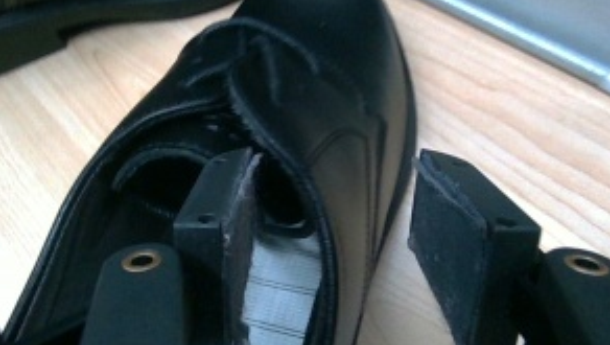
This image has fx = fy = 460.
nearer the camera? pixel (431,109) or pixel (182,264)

pixel (182,264)

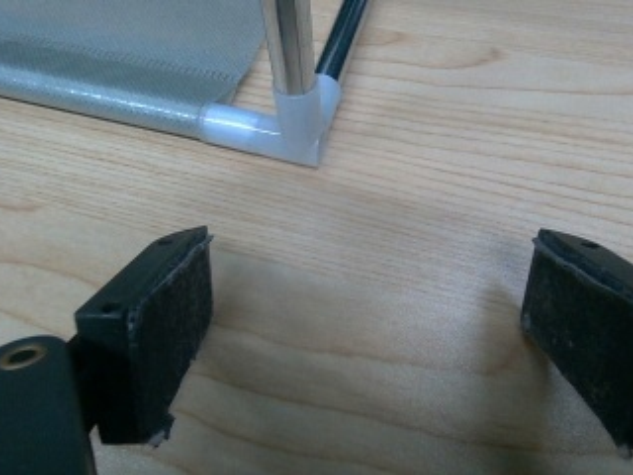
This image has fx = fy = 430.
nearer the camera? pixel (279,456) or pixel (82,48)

pixel (279,456)

